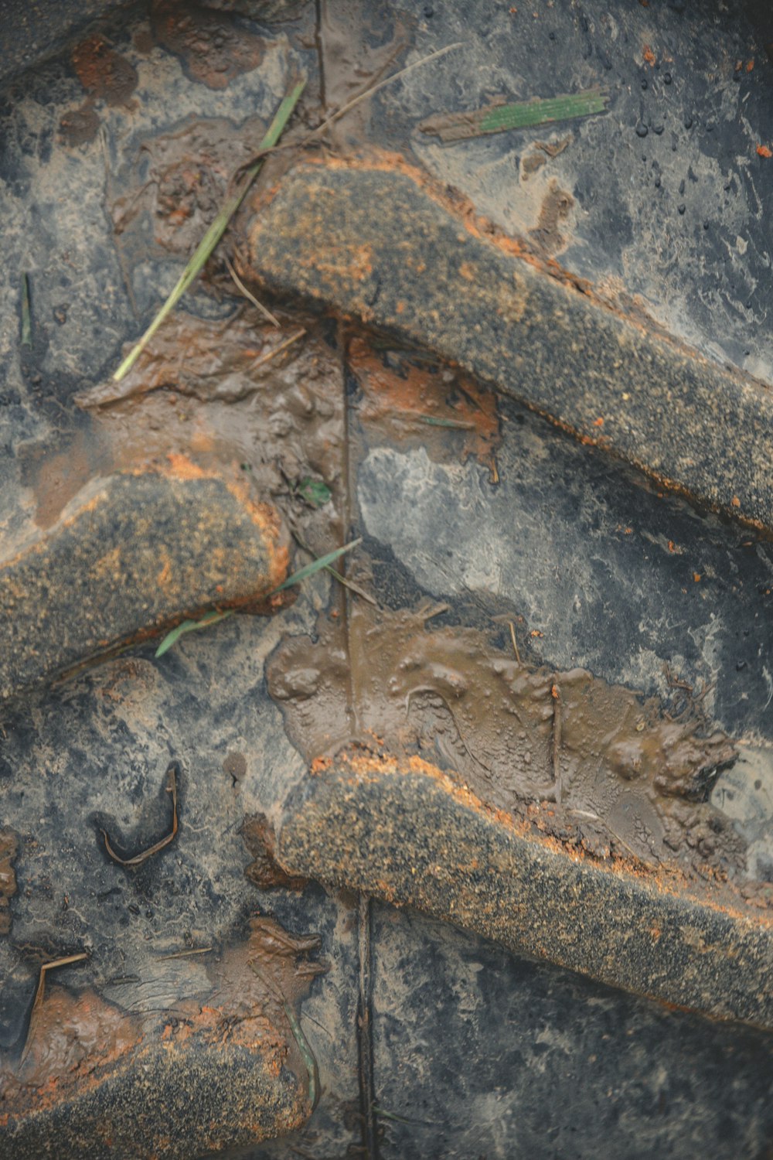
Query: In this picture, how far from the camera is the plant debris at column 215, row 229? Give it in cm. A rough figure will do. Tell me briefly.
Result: Roughly 46 cm.
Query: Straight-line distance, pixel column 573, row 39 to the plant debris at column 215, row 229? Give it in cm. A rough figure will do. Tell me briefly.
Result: Somewhere around 15 cm.
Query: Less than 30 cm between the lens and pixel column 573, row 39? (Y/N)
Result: N.
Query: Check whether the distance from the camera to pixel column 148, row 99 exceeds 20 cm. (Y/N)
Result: Y.
